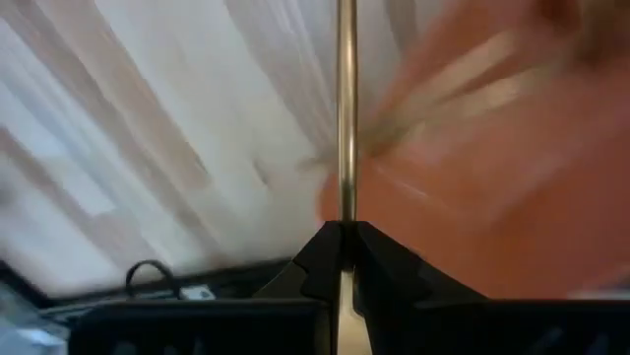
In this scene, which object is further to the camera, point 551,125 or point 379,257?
point 551,125

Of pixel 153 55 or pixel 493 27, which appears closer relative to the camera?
pixel 493 27

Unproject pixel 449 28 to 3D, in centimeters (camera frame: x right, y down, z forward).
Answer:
(7.5, -8.7, 18.1)

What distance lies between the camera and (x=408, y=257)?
0.077m

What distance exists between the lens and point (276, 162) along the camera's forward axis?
0.251 m

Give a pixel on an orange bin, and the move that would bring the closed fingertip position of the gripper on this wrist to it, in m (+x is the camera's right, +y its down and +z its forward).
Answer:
(512,198), offset (0.130, -0.006, 0.118)

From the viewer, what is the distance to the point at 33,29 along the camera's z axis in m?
0.231

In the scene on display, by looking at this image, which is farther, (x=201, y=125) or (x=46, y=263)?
(x=46, y=263)

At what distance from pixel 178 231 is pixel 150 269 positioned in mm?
85

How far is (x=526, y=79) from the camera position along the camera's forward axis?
0.188 m

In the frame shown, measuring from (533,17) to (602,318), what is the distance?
0.191m

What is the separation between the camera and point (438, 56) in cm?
19.1

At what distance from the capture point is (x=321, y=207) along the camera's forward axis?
0.875 ft

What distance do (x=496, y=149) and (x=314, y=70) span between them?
133 mm

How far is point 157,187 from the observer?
0.291 metres

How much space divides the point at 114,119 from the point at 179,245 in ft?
0.449

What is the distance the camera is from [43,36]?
232 mm

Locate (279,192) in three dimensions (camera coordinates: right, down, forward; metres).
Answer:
(-0.032, 0.010, 0.267)
